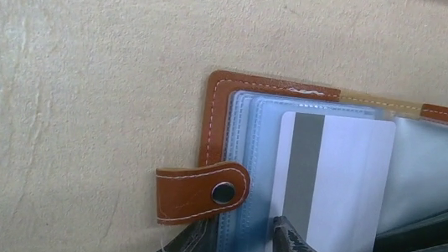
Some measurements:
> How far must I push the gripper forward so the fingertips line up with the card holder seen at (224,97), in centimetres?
3.5
